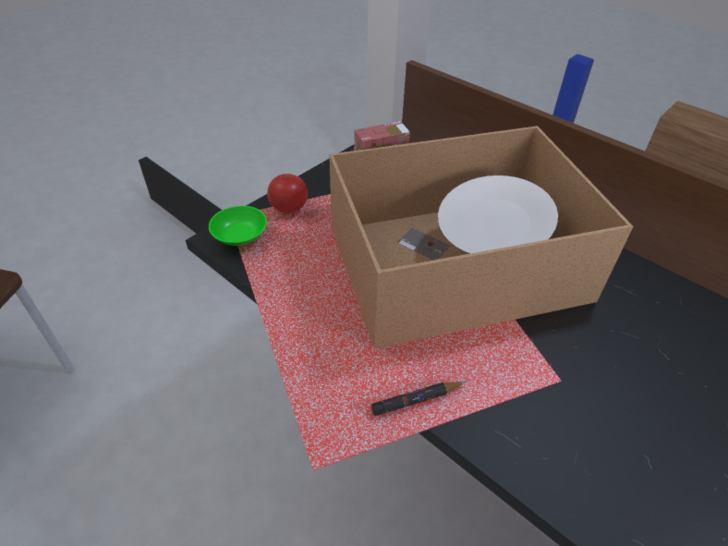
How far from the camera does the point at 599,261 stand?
0.854 meters

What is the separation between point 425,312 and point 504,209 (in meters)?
0.273

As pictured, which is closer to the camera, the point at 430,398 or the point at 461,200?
the point at 430,398

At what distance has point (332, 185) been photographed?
967 millimetres

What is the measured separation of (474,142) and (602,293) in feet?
1.161

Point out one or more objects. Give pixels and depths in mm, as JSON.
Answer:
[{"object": "marker", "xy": [413, 397], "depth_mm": 775}, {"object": "plate", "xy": [496, 213], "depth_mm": 962}, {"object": "bowl", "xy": [237, 224], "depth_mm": 1057}, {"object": "card", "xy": [423, 244], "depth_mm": 1027}]

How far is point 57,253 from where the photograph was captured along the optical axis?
2.311m

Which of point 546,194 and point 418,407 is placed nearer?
point 418,407

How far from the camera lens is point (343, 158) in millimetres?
946

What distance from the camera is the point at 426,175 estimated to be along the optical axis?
1.023 m

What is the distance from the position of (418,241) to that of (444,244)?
1.93 inches

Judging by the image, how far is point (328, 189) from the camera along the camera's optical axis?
1.153 m

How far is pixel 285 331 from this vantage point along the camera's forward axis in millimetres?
878

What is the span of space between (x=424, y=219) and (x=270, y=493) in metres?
1.005

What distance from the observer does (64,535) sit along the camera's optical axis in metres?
1.511

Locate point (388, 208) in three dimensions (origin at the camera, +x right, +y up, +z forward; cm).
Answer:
(4.8, 12.6, 105.4)

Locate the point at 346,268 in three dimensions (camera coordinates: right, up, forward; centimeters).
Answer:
(-3.0, 0.8, 97.1)

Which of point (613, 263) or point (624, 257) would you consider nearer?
point (613, 263)
